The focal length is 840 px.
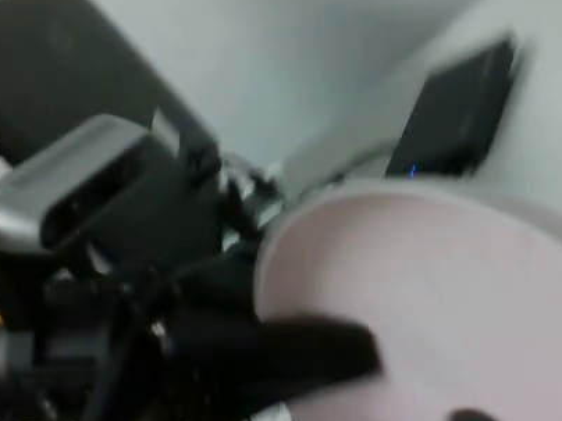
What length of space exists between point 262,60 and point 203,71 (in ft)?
0.253

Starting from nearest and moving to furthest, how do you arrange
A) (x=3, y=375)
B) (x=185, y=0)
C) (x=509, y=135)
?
(x=3, y=375)
(x=509, y=135)
(x=185, y=0)

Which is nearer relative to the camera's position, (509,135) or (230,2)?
(509,135)

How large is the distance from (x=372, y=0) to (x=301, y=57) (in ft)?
0.378

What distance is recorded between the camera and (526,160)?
735 millimetres

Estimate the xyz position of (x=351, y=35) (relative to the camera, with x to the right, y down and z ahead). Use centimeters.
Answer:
(8.9, -22.2, 107.8)

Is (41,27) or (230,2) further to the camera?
(230,2)

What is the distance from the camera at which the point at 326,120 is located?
1.139 metres

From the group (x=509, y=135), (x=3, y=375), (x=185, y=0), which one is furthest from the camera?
(x=185, y=0)

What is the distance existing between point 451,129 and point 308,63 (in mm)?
342

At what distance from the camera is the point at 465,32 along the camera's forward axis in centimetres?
103.0

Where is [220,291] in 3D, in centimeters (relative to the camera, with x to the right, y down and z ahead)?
(-2.7, 3.6, 37.7)

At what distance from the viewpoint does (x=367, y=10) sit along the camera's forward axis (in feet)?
3.474

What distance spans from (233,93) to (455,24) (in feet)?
0.981

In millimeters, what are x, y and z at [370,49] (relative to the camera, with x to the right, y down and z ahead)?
(115, -207, 1089)

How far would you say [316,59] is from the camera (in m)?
1.096

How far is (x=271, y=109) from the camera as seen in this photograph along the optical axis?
1.134m

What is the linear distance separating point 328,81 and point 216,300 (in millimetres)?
774

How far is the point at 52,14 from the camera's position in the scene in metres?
0.870

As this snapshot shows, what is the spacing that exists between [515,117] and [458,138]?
6.4 centimetres

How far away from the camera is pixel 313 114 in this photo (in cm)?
113.9

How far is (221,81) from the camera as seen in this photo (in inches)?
43.82
